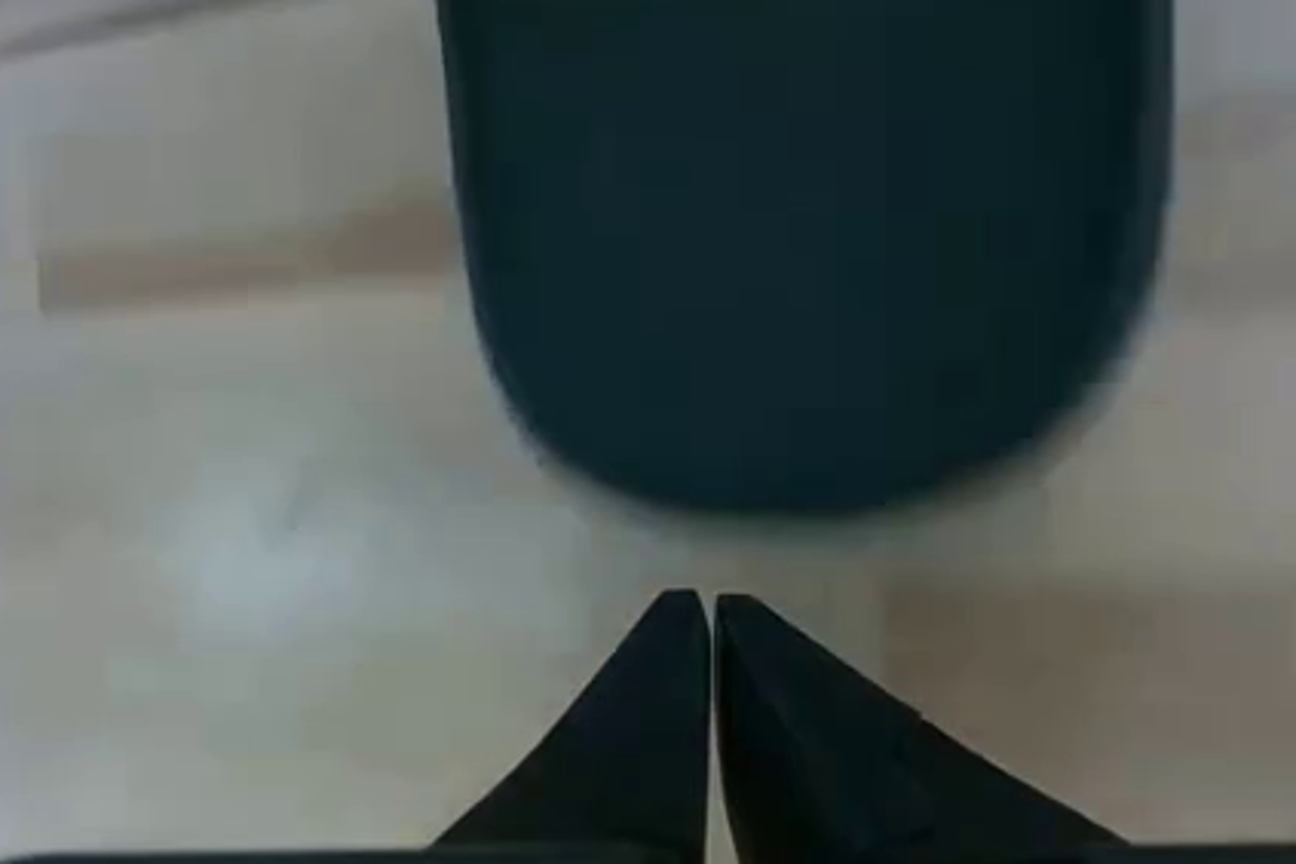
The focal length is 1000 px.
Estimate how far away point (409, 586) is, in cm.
14.9
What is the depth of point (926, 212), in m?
0.123
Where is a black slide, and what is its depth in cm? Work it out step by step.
Location: (813, 117)
Endpoints: (464, 216), (1159, 216)
Span in pixels = 1159 - 464 = 695 px
Real span ~ 9.0 cm
Distance from the camera = focal length * real span / span in pixels = 1000 * 9.0 / 695 = 12.9 cm
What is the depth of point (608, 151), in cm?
13.4
